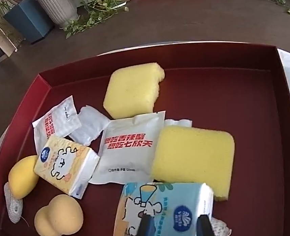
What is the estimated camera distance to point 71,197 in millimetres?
188

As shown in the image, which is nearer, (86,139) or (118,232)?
(118,232)

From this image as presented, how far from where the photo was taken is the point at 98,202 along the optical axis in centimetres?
19.4

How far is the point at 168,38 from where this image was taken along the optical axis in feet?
3.727

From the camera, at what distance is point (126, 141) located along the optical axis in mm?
210

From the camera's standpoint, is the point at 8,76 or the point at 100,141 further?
the point at 8,76

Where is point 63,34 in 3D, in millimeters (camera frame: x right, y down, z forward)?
(-774, -814, 1757)

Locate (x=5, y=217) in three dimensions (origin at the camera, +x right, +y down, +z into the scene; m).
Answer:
(-0.210, 0.125, 0.228)

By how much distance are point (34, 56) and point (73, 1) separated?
0.622m

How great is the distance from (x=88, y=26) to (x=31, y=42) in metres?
0.894

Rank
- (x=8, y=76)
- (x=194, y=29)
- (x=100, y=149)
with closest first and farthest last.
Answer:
(x=100, y=149) → (x=194, y=29) → (x=8, y=76)

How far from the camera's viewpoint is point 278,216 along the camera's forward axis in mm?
131

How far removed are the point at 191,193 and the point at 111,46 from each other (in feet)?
4.247

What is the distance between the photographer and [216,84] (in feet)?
0.753

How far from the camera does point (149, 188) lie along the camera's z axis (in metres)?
0.152

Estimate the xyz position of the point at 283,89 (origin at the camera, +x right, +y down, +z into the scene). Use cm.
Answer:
(12.9, -3.5, 16.8)

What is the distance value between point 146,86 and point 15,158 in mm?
224

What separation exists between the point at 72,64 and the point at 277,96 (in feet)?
0.896

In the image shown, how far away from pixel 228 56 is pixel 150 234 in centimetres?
21.0

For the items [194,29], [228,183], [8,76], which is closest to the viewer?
[228,183]

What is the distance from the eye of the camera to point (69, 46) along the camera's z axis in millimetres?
1528

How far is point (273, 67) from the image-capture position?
204mm

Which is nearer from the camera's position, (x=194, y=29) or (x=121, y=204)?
(x=121, y=204)
